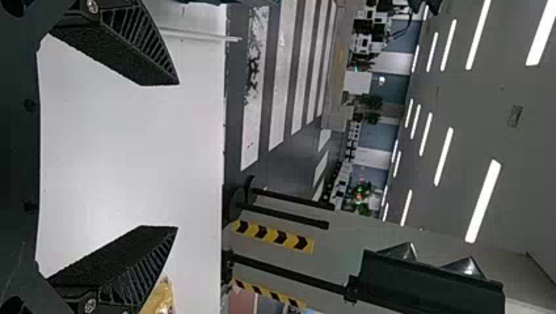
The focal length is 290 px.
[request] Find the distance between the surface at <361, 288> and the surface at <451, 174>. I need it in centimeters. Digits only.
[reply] 453
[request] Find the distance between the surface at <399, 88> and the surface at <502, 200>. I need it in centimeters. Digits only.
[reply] 1103
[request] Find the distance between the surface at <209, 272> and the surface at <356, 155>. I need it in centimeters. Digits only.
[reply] 1417
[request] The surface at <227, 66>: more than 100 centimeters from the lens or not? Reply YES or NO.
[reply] YES.
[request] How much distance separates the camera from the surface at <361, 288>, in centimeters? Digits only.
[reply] 161
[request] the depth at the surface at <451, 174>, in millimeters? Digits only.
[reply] 5204
